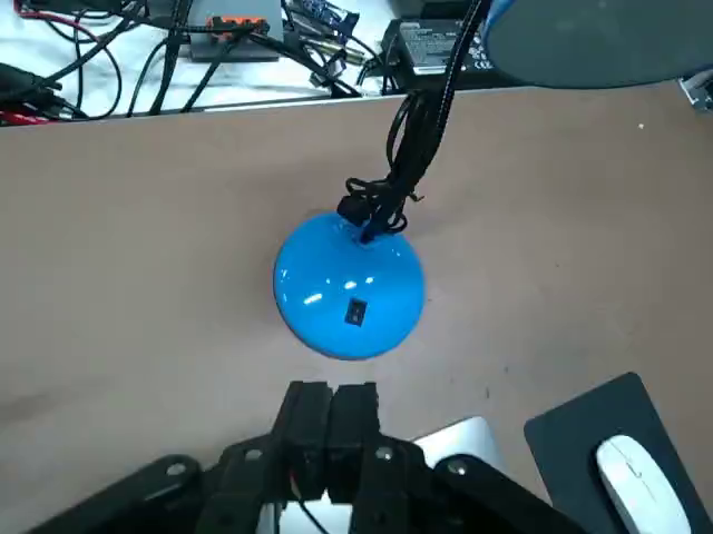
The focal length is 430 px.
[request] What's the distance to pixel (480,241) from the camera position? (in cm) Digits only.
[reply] 45.6
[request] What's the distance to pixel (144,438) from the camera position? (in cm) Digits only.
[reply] 30.8
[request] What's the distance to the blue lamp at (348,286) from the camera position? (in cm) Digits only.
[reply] 38.8
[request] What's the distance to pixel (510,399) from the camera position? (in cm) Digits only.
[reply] 40.4
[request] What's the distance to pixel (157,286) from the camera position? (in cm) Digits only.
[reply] 34.6
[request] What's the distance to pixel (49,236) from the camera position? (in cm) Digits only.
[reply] 33.5
